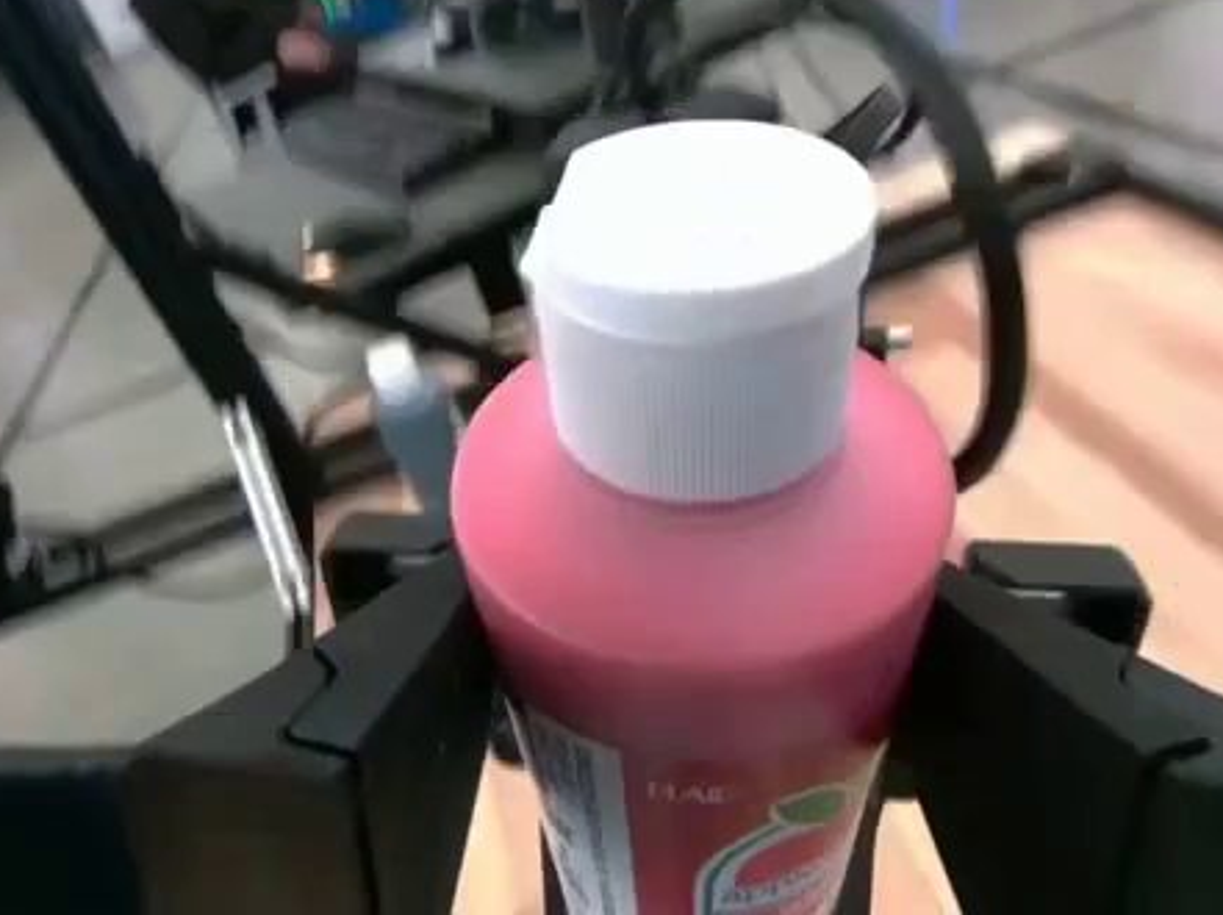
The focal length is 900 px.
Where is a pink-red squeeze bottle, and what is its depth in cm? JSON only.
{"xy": [703, 472], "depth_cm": 7.3}
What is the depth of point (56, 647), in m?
1.982
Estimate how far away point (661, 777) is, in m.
0.083
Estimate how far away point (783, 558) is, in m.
0.075
